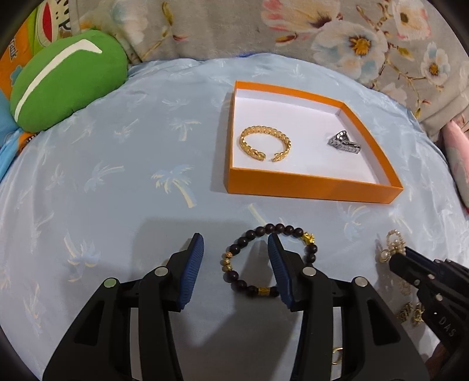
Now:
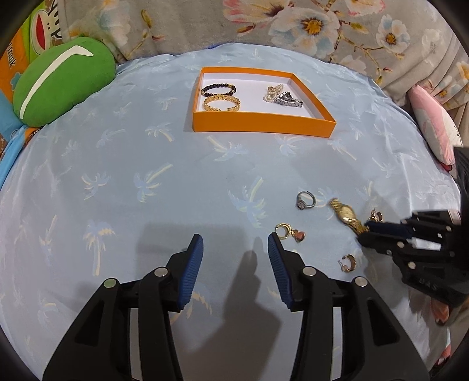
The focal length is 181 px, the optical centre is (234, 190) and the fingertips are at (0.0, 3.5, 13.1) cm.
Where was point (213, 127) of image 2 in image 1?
[257, 190]
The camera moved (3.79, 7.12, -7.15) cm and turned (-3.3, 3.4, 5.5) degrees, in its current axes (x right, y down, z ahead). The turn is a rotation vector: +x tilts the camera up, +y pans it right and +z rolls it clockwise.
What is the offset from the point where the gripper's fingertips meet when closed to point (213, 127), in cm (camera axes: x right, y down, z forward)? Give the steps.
Match in image 1: (257, 190)
Lens distortion: small
With the camera's turn undone = (257, 190) rotated by (3.3, -3.4, -5.5) degrees = (246, 178)
Disparity in y = 178 - 127 = 51 px
Pixels from centre = 178 - 190 = -12 px
Depth = (focal length × move down - pixels from centre × move ahead) / disparity = (181 × 7.12 - (-12) × (-7.15)) / 51 = (1288.72 - 85.8) / 51 = 1202.92 / 51 = 23.6 cm
Right of the camera ≈ -2.9 cm
Down from the camera ≈ -8.6 cm
From the fingertips = (right, down, depth) - fingertips = (-2.9, -8.6, 23.6) - (0.0, 3.5, 13.1) = (-2.9, -12.1, 10.5) cm
Between the fingers? no
